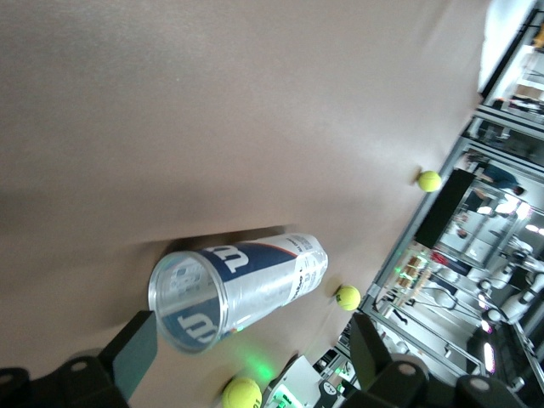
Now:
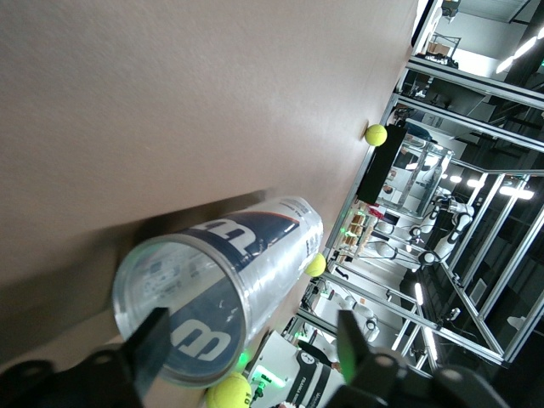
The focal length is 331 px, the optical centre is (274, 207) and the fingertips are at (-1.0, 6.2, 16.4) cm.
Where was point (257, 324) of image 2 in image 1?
[234, 323]
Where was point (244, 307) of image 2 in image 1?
[221, 308]
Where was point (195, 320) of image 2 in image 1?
[203, 314]
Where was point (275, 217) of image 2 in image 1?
[274, 249]
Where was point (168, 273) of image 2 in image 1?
[190, 278]
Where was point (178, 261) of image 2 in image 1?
[199, 271]
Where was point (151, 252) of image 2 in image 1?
[178, 261]
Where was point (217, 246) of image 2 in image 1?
[215, 263]
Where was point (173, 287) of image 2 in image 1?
[193, 289]
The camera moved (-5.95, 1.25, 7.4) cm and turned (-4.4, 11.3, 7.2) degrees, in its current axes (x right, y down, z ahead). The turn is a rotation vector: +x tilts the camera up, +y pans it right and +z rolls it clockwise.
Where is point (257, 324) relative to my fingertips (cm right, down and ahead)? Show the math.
In image 1: (234, 323)
Lens distortion: small
With the camera's turn undone = (234, 323) rotated by (4.4, -11.3, -7.2) degrees = (181, 307)
Disparity in x = 181 − 257 = -76 px
Pixels from centre = 181 − 274 = -93 px
Depth = (focal length × move right − pixels from centre × move ahead) / disparity = (331 × (-5.95) − (-93) × 7.4) / (-76) = (-1969.45 − (-688.2)) / (-76) = -1281.25 / (-76) = 16.9 cm
Right of the camera = (x − centre x) × depth / focal length = (257 − 274) × 16.9 / 331 = -0.9 cm
Down from the camera = (y − centre y) × depth / focal length = (324 − 207) × 16.9 / 331 = 6.0 cm
From the fingertips = (right, down, depth) − fingertips = (-0.9, 6.0, 16.9) − (-1.0, 6.2, 16.4) = (0.1, -0.2, 0.5) cm
Would the fingertips close on that exact spot? yes
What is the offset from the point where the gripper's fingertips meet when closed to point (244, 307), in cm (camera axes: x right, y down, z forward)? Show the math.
In image 1: (221, 308)
Lens distortion: small
With the camera's turn undone = (221, 308) rotated by (4.4, -11.3, -7.2) degrees = (165, 295)
Disparity in x = 165 − 244 = -79 px
Pixels from centre = 165 − 274 = -109 px
Depth = (focal length × move right − pixels from centre × move ahead) / disparity = (331 × (-5.95) − (-109) × 7.4) / (-79) = (-1969.45 − (-806.6)) / (-79) = -1162.85 / (-79) = 14.7 cm
Right of the camera = (x − centre x) × depth / focal length = (244 − 274) × 14.7 / 331 = -1.3 cm
Down from the camera = (y − centre y) × depth / focal length = (307 − 207) × 14.7 / 331 = 4.4 cm
From the fingertips = (right, down, depth) − fingertips = (-1.3, 4.4, 14.7) − (-1.0, 6.2, 16.4) = (-0.3, -1.8, -1.7) cm
Would the fingertips close on that exact spot? no
